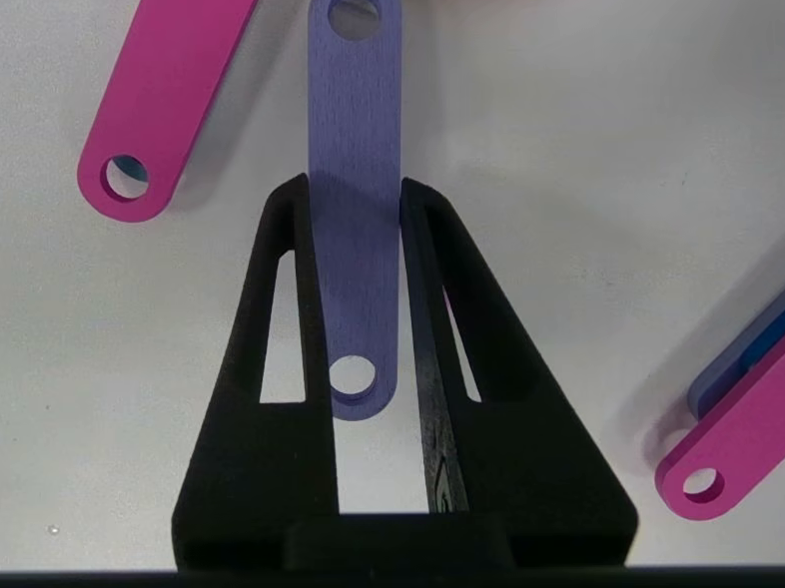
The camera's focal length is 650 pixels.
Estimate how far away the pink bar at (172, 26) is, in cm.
12.3
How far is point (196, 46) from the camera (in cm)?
12.6
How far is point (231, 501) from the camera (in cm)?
6.8
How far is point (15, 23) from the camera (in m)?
0.132
